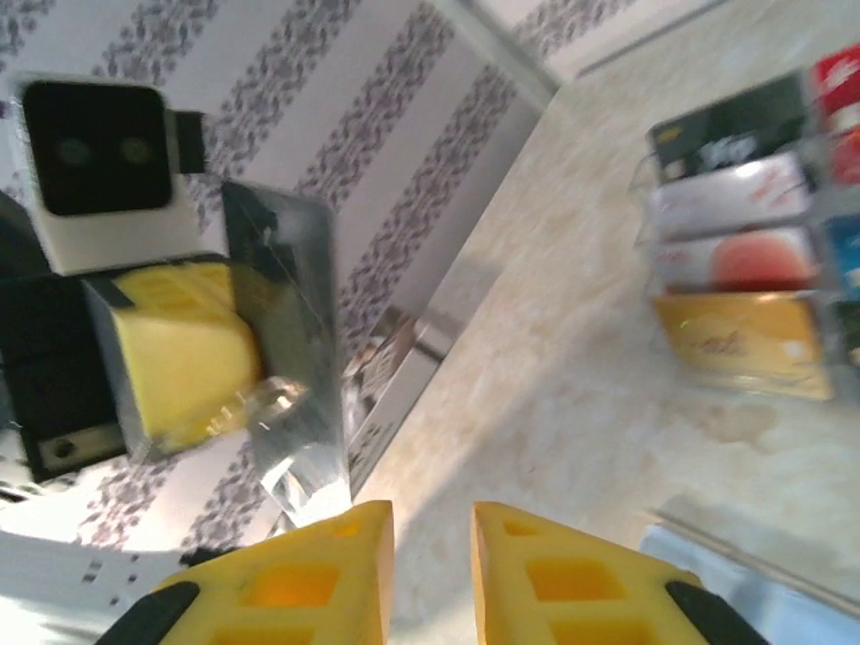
the black VIP card @ (742, 128) grip opening - 1.3 in
